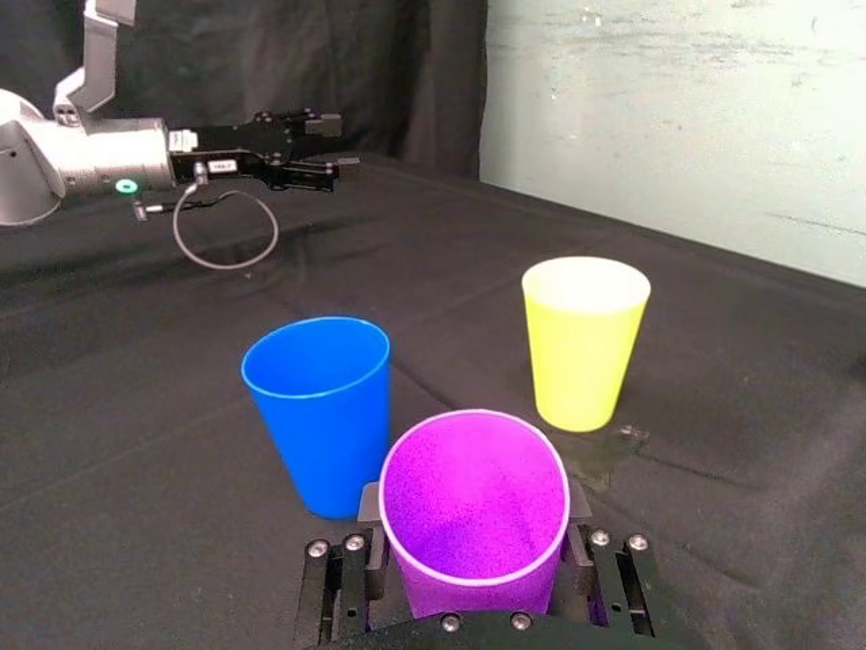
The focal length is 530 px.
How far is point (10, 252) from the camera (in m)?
0.60
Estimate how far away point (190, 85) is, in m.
0.77
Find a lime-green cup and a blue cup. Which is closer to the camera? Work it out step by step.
Lime-green cup: pixel (582, 343), depth ≈ 25.7 cm
Blue cup: pixel (321, 408), depth ≈ 20.7 cm
Depths: 20.7 < 25.7
Closer to the camera: blue cup
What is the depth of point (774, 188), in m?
0.68
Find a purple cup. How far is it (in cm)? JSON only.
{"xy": [474, 508], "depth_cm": 19.4}
